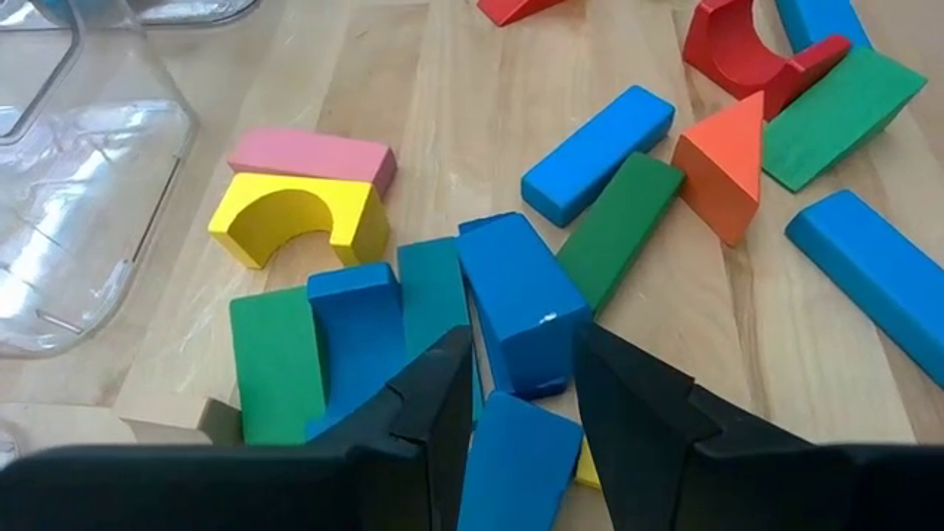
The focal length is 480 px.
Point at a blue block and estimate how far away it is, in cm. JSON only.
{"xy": [508, 301], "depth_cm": 14.8}
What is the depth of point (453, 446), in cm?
7.7
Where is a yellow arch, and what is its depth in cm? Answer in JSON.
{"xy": [288, 221], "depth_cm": 20.0}
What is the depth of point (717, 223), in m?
0.188
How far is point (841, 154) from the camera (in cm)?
19.4
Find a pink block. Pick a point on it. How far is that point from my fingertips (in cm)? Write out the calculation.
Where the fingertips would meet: pixel (520, 354), depth ≈ 11.0 cm
Pink block: pixel (309, 152), depth ≈ 21.3 cm
Forward = object depth - fingertip depth = 21.3 - 11.0 = 10.3 cm
Right of the fingertips ≈ -8.5 cm
Down from the fingertips ≈ -7.2 cm
Straight-line distance = √(forward² + right² + down²) = √(10.3² + (-8.5)² + (-7.2)²) = 15.2 cm
